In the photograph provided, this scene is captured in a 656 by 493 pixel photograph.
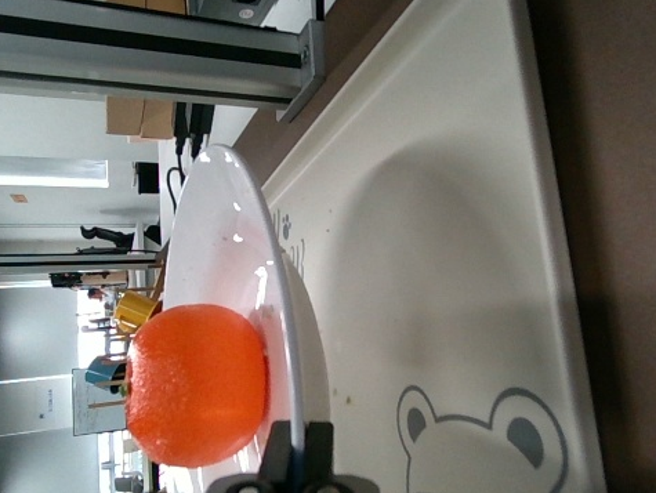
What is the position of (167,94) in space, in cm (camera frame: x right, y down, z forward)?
(-10.3, -9.8, 35.0)

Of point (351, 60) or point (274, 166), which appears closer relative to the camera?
point (351, 60)

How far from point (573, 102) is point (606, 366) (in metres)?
0.078

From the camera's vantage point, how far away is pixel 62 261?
139.2cm

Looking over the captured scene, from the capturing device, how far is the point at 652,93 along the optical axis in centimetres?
13.4

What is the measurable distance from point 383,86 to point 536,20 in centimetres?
10.0

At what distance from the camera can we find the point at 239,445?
0.225 m

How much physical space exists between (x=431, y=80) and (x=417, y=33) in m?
0.023

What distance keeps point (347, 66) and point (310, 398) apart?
0.215 metres

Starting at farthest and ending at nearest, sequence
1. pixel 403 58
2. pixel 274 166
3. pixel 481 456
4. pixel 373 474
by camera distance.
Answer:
pixel 274 166, pixel 373 474, pixel 403 58, pixel 481 456

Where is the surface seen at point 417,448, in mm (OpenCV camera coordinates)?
(40, 90, 235)

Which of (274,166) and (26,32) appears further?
(274,166)

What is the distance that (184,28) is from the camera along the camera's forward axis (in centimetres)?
33.3

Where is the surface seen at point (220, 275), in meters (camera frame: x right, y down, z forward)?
(-0.055, 0.015, 0.273)

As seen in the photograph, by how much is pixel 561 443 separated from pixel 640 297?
5.3 centimetres

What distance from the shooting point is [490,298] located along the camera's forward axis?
191 mm

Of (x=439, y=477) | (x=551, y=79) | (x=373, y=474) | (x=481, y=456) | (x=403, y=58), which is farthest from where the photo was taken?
(x=373, y=474)

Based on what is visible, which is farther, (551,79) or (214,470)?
(214,470)

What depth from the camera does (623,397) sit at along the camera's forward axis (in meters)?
0.143

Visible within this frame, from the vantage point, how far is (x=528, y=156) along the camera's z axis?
16.0 centimetres

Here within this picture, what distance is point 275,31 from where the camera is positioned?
14.15 inches

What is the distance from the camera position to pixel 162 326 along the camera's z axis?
22.4cm

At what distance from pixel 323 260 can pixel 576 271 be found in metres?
0.196
